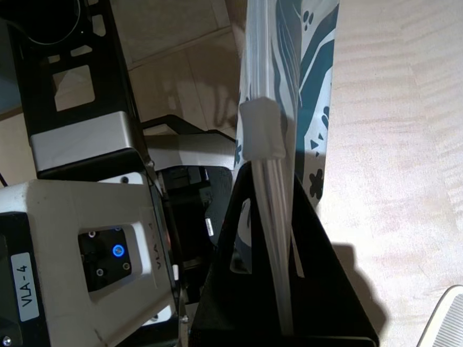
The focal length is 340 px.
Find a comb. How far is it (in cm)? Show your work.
Pixel: (445, 325)
Edges: (427, 323), (462, 340)
Apparent size = sqrt((462 - 427)^2 + (340 - 323)^2) = 39 px
Physical size ≈ 2.8 cm
Distance from the camera = focal length * physical size / apparent size = 340 * 2.8 / 39 = 24.4 cm
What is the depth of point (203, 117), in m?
1.089
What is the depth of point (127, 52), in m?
1.170
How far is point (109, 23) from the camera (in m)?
0.492
